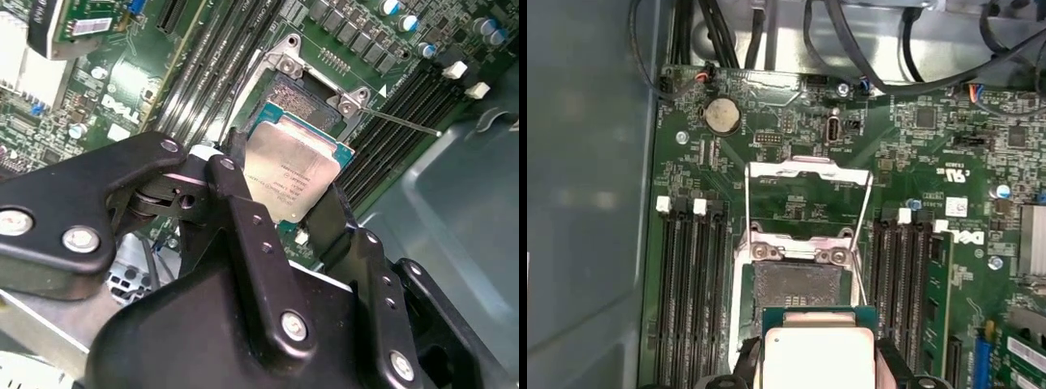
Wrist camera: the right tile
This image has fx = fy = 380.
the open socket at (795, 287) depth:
8.9 in
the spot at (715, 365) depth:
8.9 in
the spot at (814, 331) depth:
5.7 in
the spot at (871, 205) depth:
9.1 in
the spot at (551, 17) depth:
5.0 in
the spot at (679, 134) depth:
9.0 in
